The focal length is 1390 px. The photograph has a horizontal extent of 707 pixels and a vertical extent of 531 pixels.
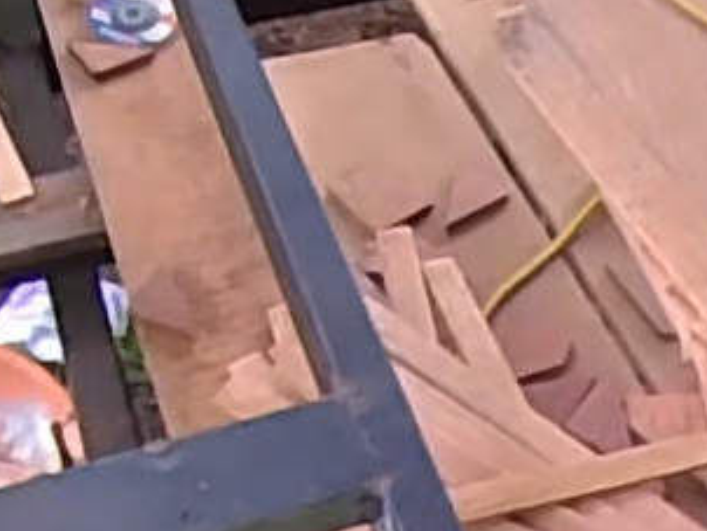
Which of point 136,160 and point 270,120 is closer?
point 270,120

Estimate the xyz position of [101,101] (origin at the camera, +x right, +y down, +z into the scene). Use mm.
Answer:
(-244, -161, 1377)

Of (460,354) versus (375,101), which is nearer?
(460,354)

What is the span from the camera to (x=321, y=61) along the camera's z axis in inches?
55.23

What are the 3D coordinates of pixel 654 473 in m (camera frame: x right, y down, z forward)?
(0.224, 0.155, 1.040)

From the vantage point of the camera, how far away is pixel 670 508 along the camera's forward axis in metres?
1.02

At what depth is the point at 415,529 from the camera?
2.066 ft

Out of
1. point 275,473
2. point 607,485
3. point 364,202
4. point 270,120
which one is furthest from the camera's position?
point 364,202

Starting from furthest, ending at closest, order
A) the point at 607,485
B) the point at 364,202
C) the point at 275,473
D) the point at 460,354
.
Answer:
the point at 364,202 > the point at 460,354 > the point at 607,485 > the point at 275,473

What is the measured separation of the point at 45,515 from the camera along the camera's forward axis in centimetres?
64.1

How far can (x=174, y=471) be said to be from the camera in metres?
0.65

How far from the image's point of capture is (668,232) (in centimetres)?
57.1

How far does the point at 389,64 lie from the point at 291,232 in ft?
2.25

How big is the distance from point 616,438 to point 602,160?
0.53m

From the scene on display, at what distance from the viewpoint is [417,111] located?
1.37 m

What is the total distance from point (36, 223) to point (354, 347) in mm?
678

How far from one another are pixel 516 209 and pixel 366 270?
15.8cm

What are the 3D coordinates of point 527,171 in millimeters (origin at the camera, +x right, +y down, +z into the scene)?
(165, -88, 1308)

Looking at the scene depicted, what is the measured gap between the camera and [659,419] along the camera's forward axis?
109.7cm

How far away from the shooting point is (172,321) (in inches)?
47.10

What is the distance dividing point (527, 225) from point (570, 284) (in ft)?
0.26

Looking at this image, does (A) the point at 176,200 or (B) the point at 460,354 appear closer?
(B) the point at 460,354

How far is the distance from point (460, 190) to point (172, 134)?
0.29m
